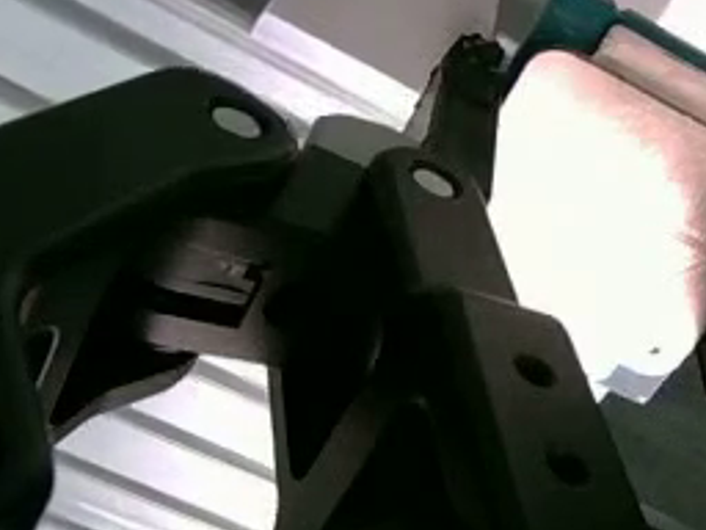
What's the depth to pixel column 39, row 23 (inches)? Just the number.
15.2
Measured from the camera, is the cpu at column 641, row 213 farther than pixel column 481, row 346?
yep
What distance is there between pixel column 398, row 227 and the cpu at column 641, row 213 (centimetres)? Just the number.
5.3
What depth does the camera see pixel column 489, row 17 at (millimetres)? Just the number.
350
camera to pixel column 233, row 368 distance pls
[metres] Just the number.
0.460
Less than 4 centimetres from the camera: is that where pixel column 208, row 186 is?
nope
